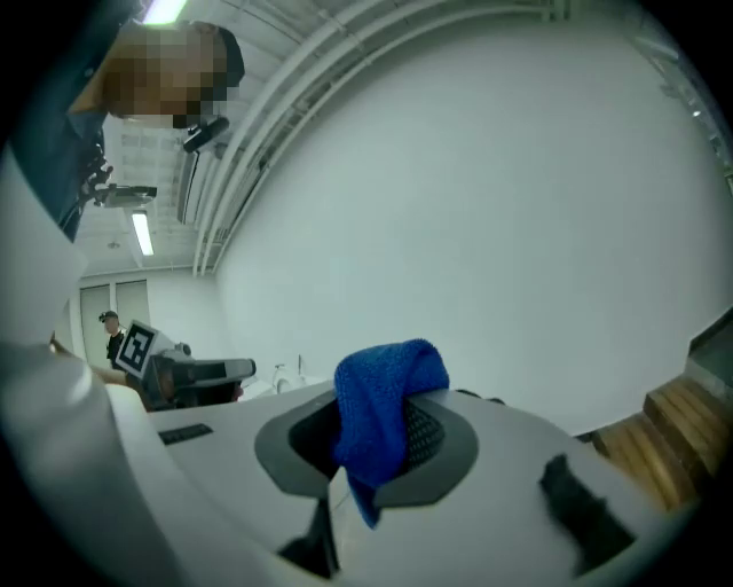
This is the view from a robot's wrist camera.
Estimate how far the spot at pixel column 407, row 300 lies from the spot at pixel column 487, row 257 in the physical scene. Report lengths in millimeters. 405 mm
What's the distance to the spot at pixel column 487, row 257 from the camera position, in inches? 23.7 in
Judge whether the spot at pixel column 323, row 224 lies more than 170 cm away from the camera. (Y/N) N
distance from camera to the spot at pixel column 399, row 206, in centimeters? 78.3 cm
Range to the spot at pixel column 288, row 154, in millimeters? 1233 mm
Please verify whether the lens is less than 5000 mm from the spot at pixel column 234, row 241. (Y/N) Y
